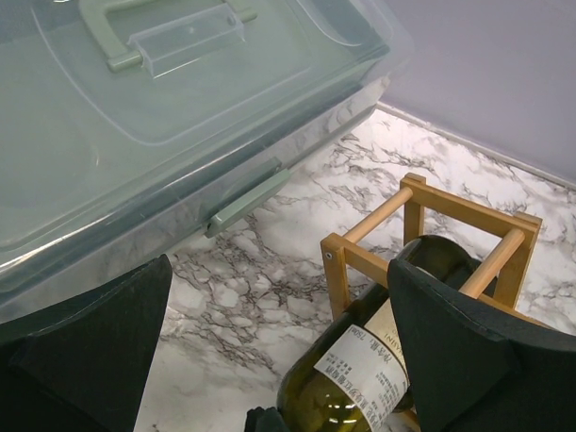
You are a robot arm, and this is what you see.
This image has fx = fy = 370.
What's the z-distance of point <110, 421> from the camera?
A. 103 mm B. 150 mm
A

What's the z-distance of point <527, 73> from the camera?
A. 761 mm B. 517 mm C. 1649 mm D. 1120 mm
B

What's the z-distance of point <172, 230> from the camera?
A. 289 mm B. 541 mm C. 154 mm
A

